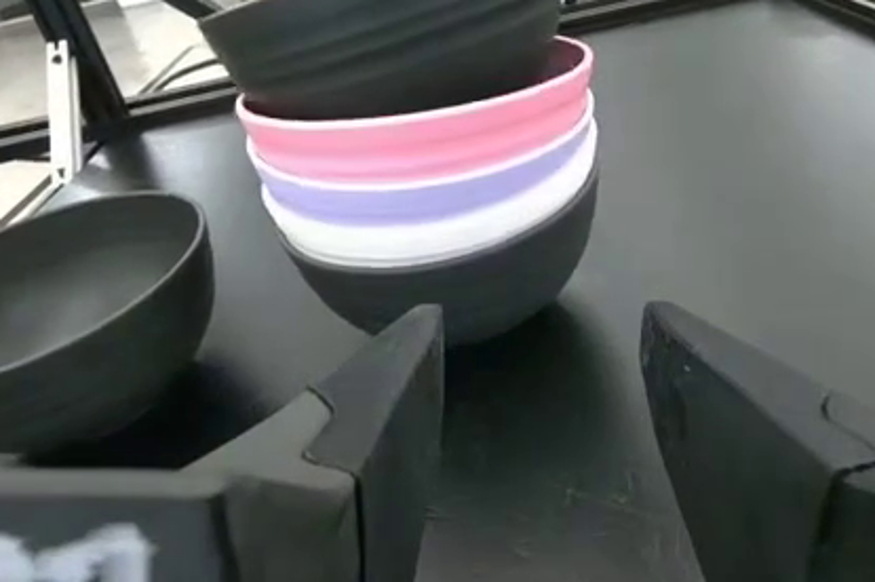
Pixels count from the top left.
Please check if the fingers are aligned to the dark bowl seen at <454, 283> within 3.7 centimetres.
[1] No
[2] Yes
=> [1] No
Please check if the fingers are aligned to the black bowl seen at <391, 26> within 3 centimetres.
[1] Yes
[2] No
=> [2] No
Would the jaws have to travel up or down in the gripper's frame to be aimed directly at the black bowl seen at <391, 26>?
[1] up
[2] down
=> [1] up
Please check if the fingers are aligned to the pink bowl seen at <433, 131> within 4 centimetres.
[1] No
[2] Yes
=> [2] Yes
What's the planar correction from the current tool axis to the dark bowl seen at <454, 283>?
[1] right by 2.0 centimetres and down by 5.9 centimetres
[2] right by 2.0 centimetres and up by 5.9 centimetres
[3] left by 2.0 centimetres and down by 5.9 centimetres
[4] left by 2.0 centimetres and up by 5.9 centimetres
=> [3] left by 2.0 centimetres and down by 5.9 centimetres
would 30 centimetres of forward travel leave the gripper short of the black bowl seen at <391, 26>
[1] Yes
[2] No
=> [2] No
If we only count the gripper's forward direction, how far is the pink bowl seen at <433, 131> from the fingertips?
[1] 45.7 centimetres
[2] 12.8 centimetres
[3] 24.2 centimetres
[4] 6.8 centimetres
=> [2] 12.8 centimetres
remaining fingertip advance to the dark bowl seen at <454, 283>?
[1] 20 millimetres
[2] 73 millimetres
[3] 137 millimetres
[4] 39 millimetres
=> [3] 137 millimetres
